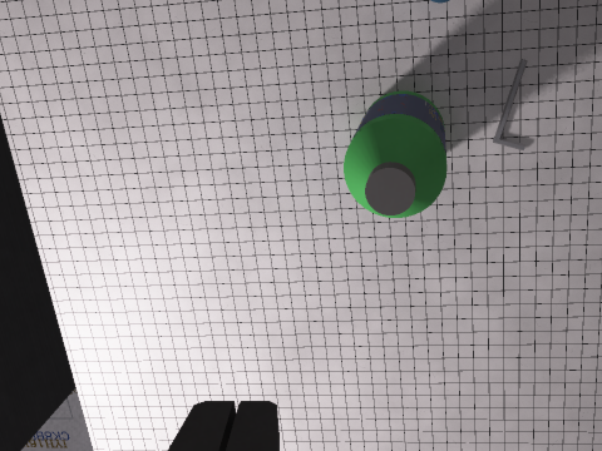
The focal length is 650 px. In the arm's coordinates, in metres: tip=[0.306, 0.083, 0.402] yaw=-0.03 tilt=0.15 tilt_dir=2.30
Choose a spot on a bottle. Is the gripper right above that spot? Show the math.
Bottle: pixel (398, 155)
Going straight down, the gripper lands at: (395, 67)
Gap right in the picture ≈ 0.010 m
Gap up in the picture ≈ -0.036 m
Picture right, in the arm's axes = (cos(yaw), sin(yaw)) = (cos(-0.03), sin(-0.03)) = (1.000, -0.030)
Picture up, in the arm's axes = (-sin(yaw), cos(yaw)) = (0.030, 1.000)
Move = gap right * picture right + gap up * picture up = 0.010 * (1.000, -0.030) + (-0.036) * (0.030, 1.000) = (0.009, -0.036) m
Goal = tip + move = (0.306, 0.083) + (0.009, -0.036) = (0.315, 0.047) m
Length of the move = sqrt(0.009^2 + (-0.036)^2) = 0.037 m
Lined up (within 0.02 m)? 0.037 >= 0.02, so no
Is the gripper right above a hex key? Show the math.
Hex key: pixel (508, 108)
Going straight down, the gripper lands at: (395, 67)
Gap right in the picture ≈ 0.090 m
Gap up in the picture ≈ -0.030 m
Picture right, in the arm's axes = (cos(yaw), sin(yaw)) = (cos(-0.03), sin(-0.03)) = (1.000, -0.030)
Picture up, in the arm's axes = (-sin(yaw), cos(yaw)) = (0.030, 1.000)
Move = gap right * picture right + gap up * picture up = 0.090 * (1.000, -0.030) + (-0.030) * (0.030, 1.000) = (0.089, -0.033) m
Goal = tip + move = (0.306, 0.083) + (0.089, -0.033) = (0.395, 0.050) m
Length of the move = sqrt(0.089^2 + (-0.033)^2) = 0.095 m
Lined up (within 0.02 m)? 0.095 >= 0.02, so no
